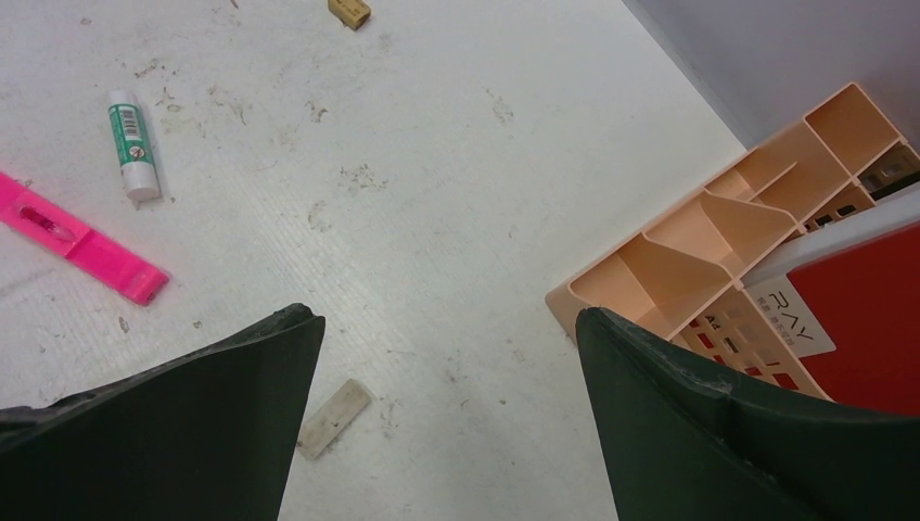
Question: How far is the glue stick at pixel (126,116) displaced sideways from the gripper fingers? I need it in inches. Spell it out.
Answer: Left: nine inches

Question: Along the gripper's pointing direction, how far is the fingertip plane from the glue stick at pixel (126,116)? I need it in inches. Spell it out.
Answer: Eight inches

